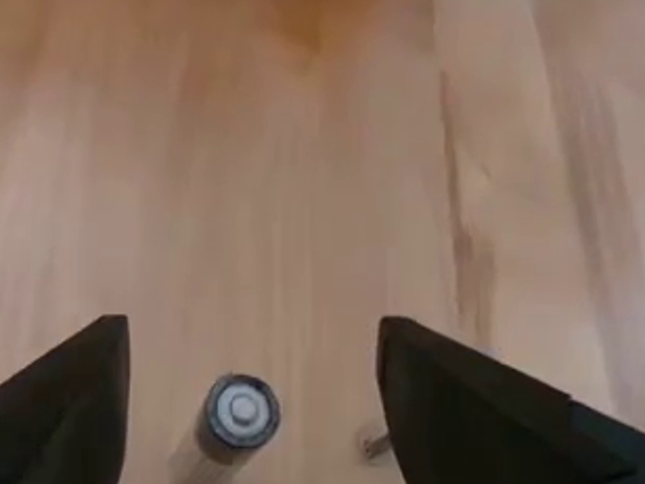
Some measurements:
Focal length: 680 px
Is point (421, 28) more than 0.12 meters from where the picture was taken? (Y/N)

Y

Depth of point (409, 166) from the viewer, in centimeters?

24.8

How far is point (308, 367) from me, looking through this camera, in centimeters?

19.5

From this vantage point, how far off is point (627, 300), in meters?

0.249

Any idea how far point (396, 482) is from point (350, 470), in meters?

0.013

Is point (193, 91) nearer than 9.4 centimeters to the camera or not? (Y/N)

N

